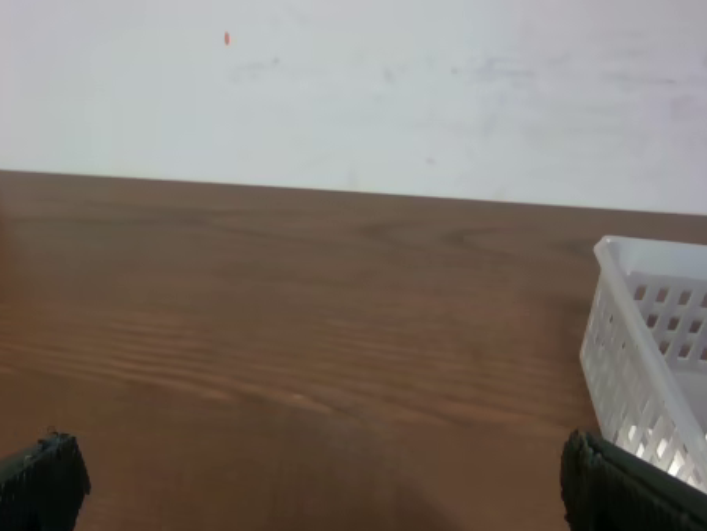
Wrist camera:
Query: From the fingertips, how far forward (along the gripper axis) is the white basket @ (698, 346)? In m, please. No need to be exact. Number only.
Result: 0.22
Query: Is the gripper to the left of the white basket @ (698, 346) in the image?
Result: Yes
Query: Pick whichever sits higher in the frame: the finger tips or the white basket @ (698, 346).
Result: The white basket @ (698, 346)
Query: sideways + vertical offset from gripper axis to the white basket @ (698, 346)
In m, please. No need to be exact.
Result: 0.26 right, then 0.12 down
